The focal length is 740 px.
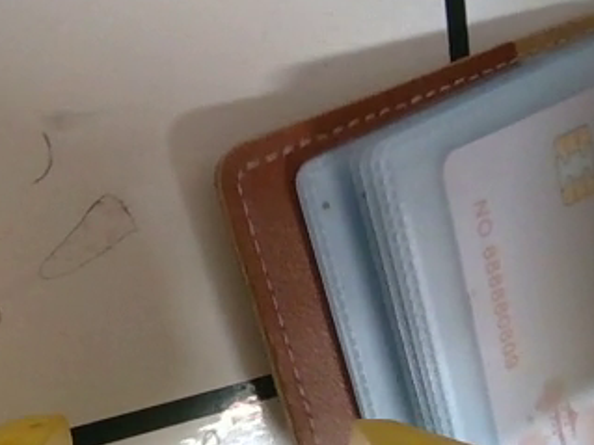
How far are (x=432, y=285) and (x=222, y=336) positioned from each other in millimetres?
32

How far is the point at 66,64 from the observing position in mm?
99

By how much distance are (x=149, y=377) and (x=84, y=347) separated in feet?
0.037

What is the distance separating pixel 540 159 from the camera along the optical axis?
0.118m

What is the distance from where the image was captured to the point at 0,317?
100 mm

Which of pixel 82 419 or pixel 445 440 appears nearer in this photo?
pixel 445 440

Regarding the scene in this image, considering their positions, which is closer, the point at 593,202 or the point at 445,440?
the point at 445,440

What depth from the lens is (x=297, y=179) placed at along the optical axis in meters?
0.106

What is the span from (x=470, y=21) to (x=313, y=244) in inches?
1.91

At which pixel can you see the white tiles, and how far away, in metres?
(73,13), 0.098 metres

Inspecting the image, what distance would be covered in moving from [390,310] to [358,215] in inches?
0.60

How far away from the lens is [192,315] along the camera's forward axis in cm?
11.2

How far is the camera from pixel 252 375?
118 millimetres

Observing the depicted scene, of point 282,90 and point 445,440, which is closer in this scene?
point 445,440

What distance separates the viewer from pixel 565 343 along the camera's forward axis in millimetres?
126

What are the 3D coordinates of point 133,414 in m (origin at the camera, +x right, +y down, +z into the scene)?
(-0.025, 0.029, 0.111)

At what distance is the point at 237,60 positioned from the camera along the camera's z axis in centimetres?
10.9

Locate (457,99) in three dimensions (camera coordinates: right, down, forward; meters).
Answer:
(0.024, -0.019, 0.114)

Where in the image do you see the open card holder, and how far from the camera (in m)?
(278, 274), 0.108 m
